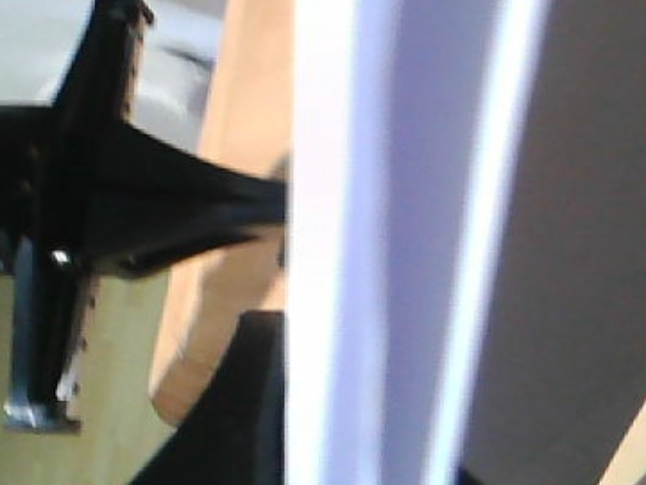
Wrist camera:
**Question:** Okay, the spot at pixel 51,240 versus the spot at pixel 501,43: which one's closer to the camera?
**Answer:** Between the spot at pixel 51,240 and the spot at pixel 501,43, the one more in the foreground is the spot at pixel 501,43.

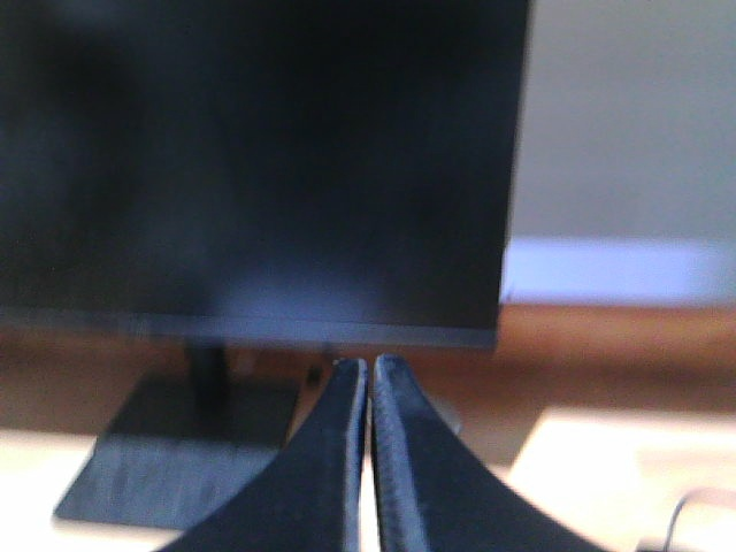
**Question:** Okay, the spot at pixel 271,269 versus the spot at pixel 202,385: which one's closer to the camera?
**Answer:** Between the spot at pixel 271,269 and the spot at pixel 202,385, the one more in the foreground is the spot at pixel 271,269.

